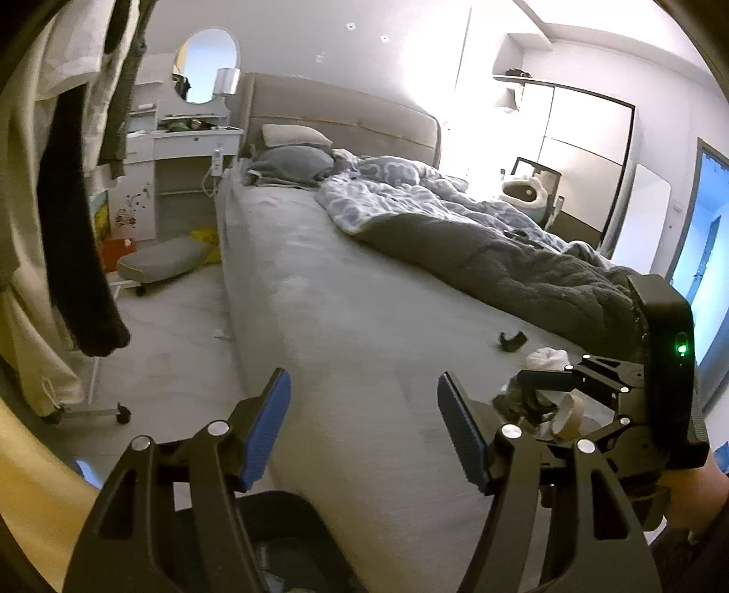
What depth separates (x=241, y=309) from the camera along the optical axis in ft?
2.063

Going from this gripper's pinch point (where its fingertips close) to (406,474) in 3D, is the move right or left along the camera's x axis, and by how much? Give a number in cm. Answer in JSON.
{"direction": "right", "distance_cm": 3.7}

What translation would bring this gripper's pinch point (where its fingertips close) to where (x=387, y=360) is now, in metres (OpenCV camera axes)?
(0.029, 0.031, 0.179)

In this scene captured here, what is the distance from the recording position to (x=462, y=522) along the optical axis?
0.525 feet

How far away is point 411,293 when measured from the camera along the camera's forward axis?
452mm

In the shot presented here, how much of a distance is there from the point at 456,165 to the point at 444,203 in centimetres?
126.8

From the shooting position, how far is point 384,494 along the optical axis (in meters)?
0.193

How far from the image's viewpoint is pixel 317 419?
26.9 centimetres

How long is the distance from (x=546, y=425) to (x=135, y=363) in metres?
1.015

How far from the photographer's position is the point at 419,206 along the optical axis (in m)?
1.027

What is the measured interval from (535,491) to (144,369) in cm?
95.4

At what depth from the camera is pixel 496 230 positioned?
108.7 centimetres

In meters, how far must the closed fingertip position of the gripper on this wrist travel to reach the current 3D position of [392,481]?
0.137

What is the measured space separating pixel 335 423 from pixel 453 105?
2659 mm

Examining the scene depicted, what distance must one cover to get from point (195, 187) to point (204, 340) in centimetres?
104.7

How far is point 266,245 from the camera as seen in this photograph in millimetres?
564

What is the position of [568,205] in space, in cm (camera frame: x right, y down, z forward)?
(162.1, -75.5, 166.8)

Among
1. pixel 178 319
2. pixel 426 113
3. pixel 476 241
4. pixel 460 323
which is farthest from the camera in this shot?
pixel 426 113

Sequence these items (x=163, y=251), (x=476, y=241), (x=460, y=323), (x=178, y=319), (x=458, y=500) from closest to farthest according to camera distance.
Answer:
(x=458, y=500)
(x=460, y=323)
(x=476, y=241)
(x=178, y=319)
(x=163, y=251)

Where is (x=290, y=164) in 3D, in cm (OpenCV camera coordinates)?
(-30.5, -58.8, 107.1)

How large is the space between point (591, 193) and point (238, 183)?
7.672 feet

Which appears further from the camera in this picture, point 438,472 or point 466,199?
point 466,199

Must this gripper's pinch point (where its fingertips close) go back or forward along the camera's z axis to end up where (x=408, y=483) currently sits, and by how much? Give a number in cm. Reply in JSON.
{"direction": "forward", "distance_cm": 6.5}

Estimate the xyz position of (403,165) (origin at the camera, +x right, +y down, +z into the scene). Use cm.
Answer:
(22.9, -76.4, 143.3)

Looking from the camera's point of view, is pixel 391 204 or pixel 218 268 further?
pixel 218 268

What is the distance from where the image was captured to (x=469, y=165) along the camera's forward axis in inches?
90.77

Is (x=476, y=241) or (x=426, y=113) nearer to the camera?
(x=476, y=241)
